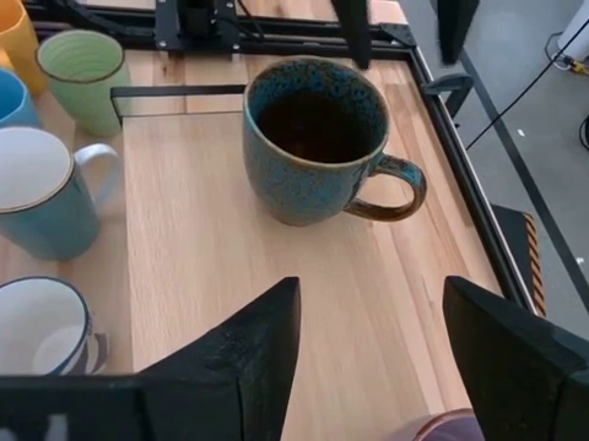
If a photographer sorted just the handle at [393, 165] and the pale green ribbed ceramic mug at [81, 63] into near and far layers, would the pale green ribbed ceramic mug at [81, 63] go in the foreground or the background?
The background.

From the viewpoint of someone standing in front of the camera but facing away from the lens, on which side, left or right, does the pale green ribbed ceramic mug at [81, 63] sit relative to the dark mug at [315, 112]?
Left.

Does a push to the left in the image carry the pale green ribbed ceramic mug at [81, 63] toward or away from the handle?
Away from.

